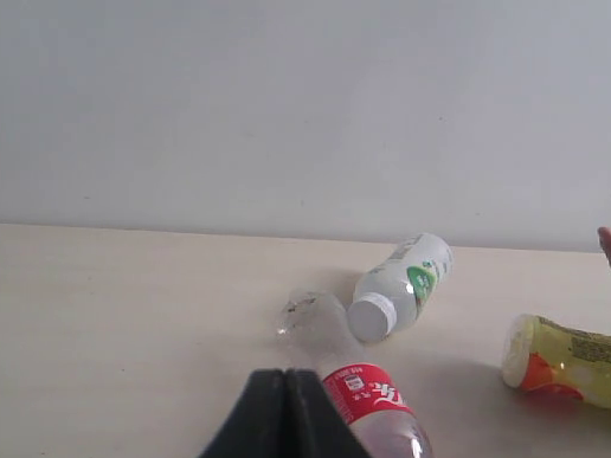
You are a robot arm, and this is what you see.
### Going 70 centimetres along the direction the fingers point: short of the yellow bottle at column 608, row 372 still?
no

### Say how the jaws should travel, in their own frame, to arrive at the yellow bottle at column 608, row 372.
0.252 metres right, 0.173 metres down and 0.299 metres forward

